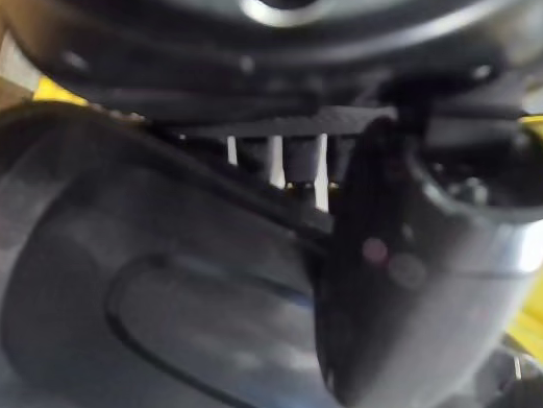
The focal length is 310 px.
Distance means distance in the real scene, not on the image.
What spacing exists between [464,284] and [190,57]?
0.057m

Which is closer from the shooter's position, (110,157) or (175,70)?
(175,70)

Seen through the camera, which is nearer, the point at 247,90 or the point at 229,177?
the point at 247,90

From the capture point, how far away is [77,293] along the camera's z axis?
83 millimetres

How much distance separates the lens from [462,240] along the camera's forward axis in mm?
48

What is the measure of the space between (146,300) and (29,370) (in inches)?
1.59

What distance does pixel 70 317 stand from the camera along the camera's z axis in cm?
8.4

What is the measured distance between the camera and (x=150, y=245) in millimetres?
80

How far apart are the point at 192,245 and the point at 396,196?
5.1cm

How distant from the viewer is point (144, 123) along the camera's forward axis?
7.6cm

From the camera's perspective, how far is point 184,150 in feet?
0.251

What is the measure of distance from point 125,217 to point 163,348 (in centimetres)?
3.8

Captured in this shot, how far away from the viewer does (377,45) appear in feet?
0.154

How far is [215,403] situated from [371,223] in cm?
7.3

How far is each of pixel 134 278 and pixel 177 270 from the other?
0.038ft

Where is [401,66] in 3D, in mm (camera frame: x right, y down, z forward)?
(20, -21, 49)

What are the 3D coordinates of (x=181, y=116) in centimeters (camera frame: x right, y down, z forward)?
(-1.8, -1.8, 6.4)

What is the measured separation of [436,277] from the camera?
0.169ft

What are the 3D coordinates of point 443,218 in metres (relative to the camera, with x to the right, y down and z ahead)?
(0.026, 0.002, 0.048)

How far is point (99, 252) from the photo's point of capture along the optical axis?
8.1cm
